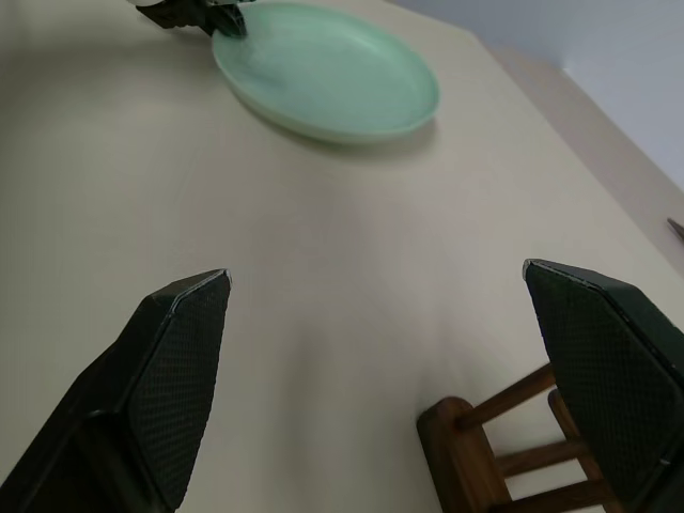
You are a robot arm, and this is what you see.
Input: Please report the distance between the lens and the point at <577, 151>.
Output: I'd say 50.3 cm.
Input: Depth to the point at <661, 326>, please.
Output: The camera is 6.5 cm from the point at <661, 326>.
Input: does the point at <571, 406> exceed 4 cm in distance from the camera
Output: Yes
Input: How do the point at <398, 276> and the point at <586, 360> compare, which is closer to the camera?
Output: The point at <586, 360> is in front.
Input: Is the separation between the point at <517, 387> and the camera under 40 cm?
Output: Yes
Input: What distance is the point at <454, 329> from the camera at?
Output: Looks like 24.9 cm.
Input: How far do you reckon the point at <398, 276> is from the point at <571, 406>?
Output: About 17.8 cm apart.
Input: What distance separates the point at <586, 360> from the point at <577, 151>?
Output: They're about 51.2 cm apart.
